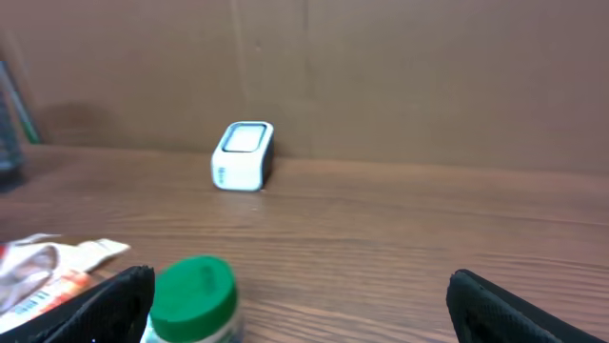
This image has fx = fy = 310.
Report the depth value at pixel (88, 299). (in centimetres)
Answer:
7.0 cm
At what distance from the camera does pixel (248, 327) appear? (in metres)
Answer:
0.292 m
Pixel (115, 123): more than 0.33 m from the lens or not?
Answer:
yes
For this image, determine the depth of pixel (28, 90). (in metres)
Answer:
0.824 m
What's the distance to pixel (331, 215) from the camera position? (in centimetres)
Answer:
45.2 cm
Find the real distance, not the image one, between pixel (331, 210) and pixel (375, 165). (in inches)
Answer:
7.0 in
